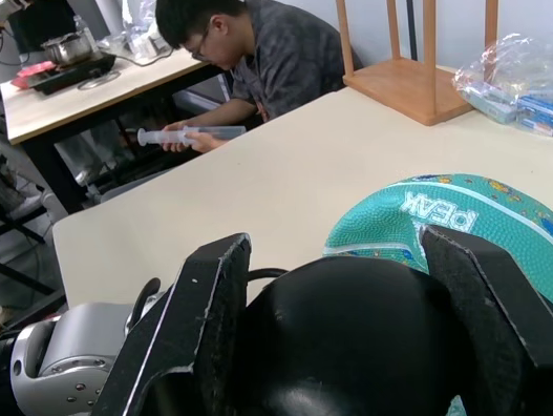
Of the surface at 375,369 and the surface at 161,3, the shallower in depth is the surface at 375,369.
The depth of the person at pixel 258,47 is 110.3 centimetres.
Between the surface at 69,254 and the surface at 380,276, the one that lies farther from the camera is the surface at 69,254.
The surface at 360,300 lies at roughly 7.3 centimetres from the camera.
Between the surface at 375,369 and the person at pixel 258,47, the distance is 113.2 centimetres.
